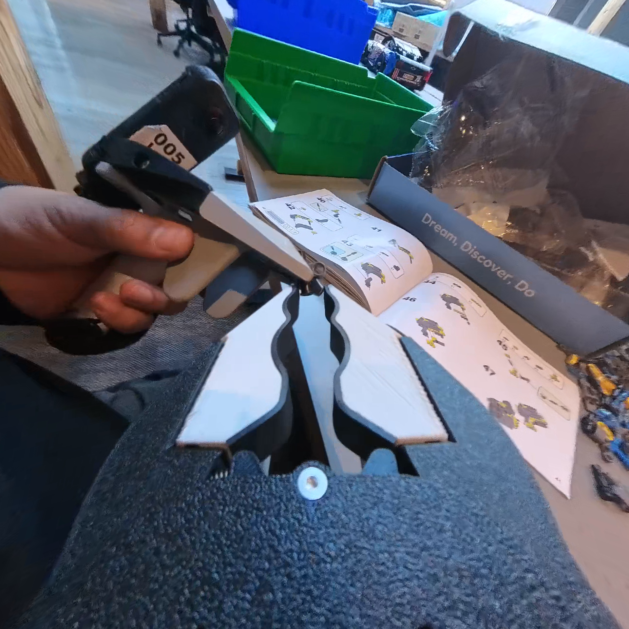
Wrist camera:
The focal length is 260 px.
If you measured straight from the green bin near <323, 136> to the open instruction booklet near <476, 357> with a ruler, what would you get?
(A) 0.32 meters
(B) 0.64 meters
(C) 1.31 meters

(A) 0.32 meters

The surface at <43, 585> and the surface at <72, 374>: distance?
(A) 0.89 meters
(B) 0.30 meters
(C) 0.52 meters

(A) 0.89 meters

I'm wondering how far the surface at <208, 21> is from the surface at <103, 259>.
(A) 4.03 meters
(B) 2.43 meters

(A) 4.03 meters

depth of the surface at <528, 73>
(A) 0.13 meters
(B) 0.38 meters
(C) 0.26 meters
(D) 0.18 meters

(C) 0.26 meters

What depth does the camera see the open instruction booklet near <476, 357> at?
(A) 0.45 meters
(B) 0.24 meters

(B) 0.24 meters

Estimate the distance between the camera and the green bin near <323, 136>.
(A) 0.71 meters
(B) 1.48 meters
(C) 0.16 meters
(D) 0.34 meters

(D) 0.34 meters

the depth at the surface at <204, 163>?
(A) 0.80 meters
(B) 1.68 meters

(B) 1.68 meters

